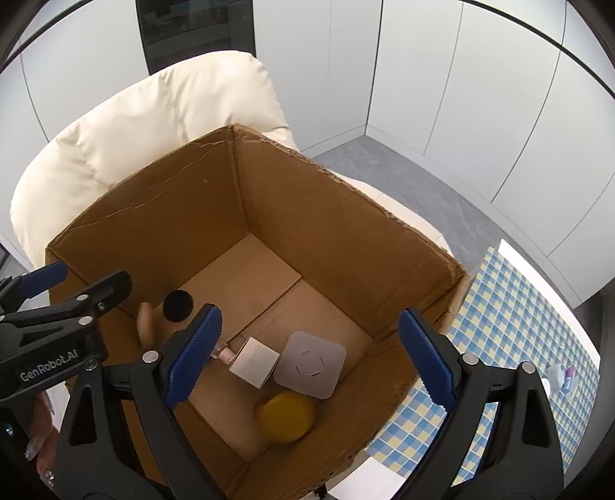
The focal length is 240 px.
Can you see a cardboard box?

Yes.

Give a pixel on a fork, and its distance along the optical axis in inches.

Not in this picture.

